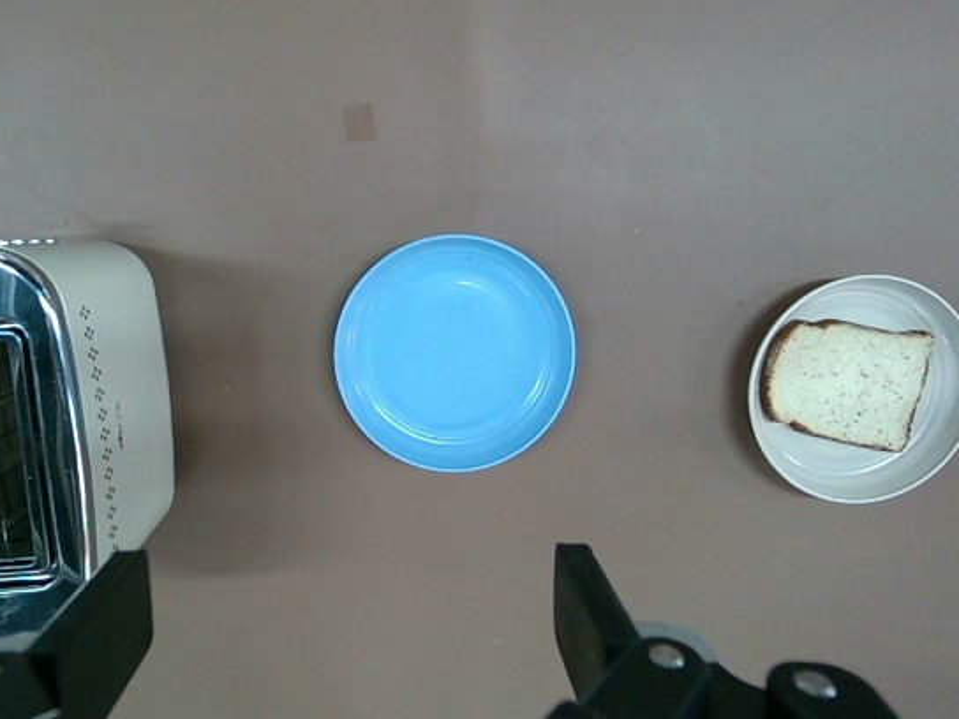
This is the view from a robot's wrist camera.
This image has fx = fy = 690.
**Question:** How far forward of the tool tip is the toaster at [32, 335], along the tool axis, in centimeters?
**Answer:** 23.2 centimeters

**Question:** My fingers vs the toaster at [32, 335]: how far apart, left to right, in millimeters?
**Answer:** 204 millimeters to the left

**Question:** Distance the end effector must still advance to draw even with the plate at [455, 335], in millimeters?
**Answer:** 415 millimeters

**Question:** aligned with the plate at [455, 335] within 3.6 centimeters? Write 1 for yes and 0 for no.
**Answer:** 0

